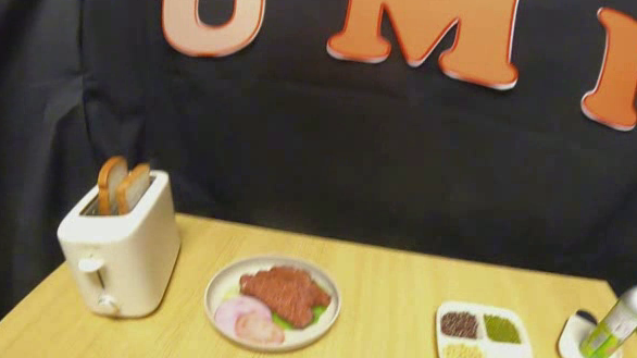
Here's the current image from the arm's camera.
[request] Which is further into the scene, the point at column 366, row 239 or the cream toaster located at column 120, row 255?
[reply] Of the point at column 366, row 239 and the cream toaster located at column 120, row 255, the one farther from the camera is the point at column 366, row 239.
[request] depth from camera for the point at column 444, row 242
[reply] Relative to the camera, the point at column 444, row 242 sits at a depth of 71.7 cm.
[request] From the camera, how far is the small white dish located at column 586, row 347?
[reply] The z-distance from the camera to the small white dish located at column 586, row 347 is 37.9 cm.
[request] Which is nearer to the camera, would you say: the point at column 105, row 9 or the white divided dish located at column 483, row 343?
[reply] Looking at the point at column 105, row 9 and the white divided dish located at column 483, row 343, what sits nearer the lens is the white divided dish located at column 483, row 343.
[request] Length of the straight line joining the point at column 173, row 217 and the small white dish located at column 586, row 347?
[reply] The distance from the point at column 173, row 217 to the small white dish located at column 586, row 347 is 73.4 cm.
